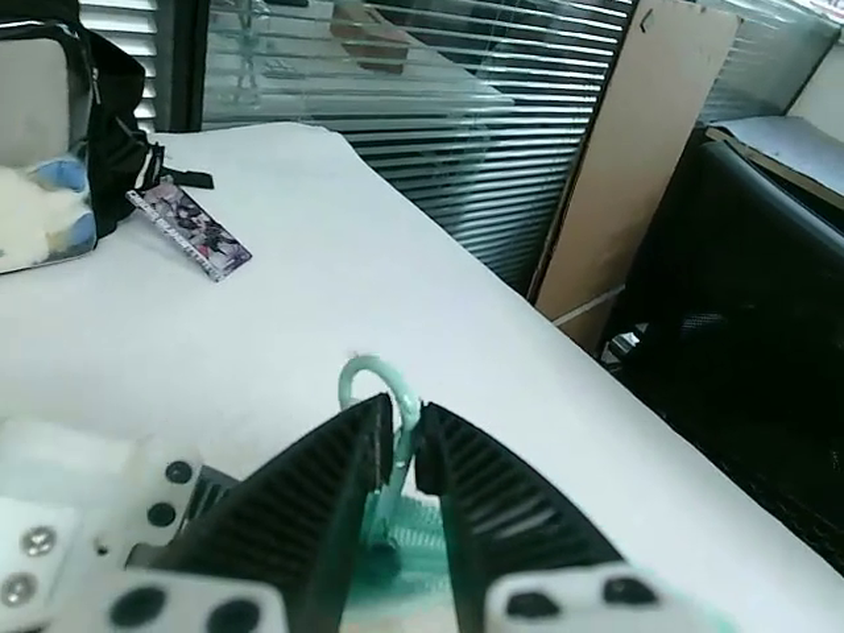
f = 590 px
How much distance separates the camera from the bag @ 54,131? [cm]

42.1

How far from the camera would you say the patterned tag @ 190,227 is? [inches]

20.8

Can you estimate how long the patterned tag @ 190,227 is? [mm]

103

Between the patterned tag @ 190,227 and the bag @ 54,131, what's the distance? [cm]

13.0

